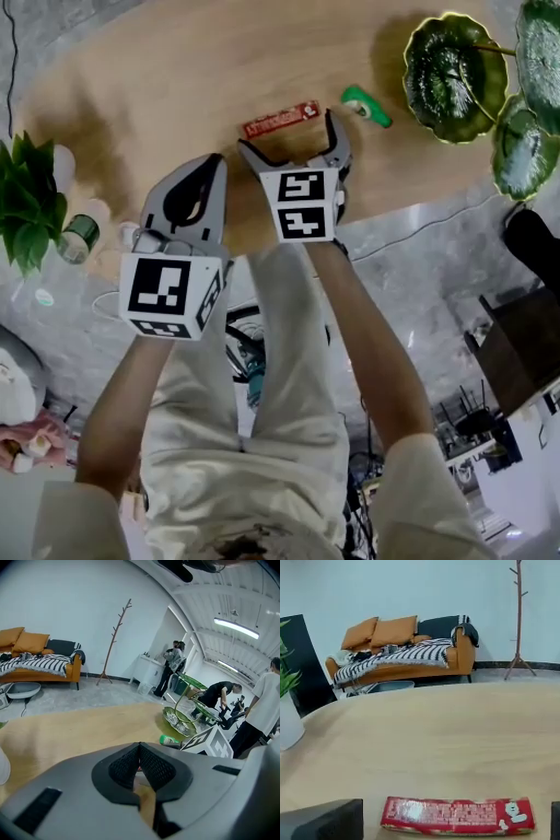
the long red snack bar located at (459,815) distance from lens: 75 mm.
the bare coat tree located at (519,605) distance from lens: 1146 mm.
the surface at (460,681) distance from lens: 1534 mm.
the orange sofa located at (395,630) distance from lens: 1763 mm.
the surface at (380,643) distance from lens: 1793 mm.
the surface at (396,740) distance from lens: 200 mm.
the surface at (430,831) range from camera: 77 mm.
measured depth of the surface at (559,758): 100 mm.
